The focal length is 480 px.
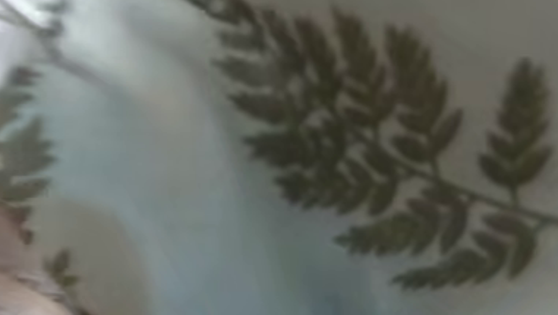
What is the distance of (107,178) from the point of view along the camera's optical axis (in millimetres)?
91

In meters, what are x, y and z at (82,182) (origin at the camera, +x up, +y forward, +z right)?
(-0.005, 0.090, -0.036)

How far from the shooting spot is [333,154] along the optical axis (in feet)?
0.317

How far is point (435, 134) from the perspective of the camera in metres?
0.099

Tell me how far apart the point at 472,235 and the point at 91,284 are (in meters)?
0.080

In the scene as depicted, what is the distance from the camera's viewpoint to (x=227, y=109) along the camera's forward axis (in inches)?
3.67

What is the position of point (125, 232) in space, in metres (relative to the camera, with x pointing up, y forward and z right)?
(-0.014, 0.092, -0.029)

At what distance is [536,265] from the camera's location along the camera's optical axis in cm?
10.5

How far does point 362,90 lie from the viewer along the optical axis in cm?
9.6

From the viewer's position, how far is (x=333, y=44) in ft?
0.310

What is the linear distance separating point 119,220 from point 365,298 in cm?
5.3

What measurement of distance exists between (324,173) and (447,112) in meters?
0.029

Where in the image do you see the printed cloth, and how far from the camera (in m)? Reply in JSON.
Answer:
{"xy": [387, 180], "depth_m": 0.099}

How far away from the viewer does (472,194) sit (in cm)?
10.2

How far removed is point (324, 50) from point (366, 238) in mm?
39
